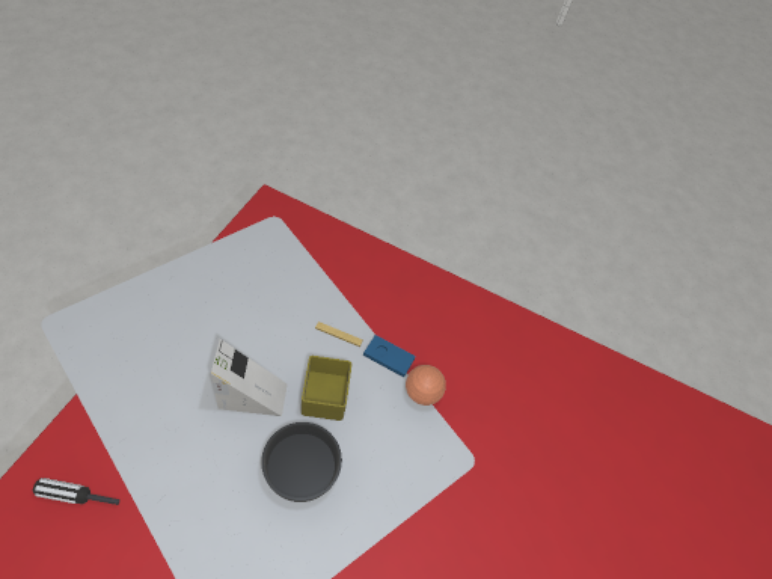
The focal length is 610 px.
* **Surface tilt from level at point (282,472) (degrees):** 0
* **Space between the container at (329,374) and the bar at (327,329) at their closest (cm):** 5
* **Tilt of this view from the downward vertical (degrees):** 35
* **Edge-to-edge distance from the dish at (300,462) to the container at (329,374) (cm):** 2
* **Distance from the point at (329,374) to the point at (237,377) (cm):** 15
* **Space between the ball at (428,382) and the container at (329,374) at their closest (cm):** 8
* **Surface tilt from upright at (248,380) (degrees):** 39
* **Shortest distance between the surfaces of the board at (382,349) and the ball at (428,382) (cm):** 1
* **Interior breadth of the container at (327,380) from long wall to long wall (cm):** 6
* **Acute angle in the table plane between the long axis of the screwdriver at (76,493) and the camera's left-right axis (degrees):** 9
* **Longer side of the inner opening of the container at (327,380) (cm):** 6
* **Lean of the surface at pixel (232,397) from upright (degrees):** 0
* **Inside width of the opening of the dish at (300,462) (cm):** 9
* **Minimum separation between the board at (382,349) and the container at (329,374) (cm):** 4
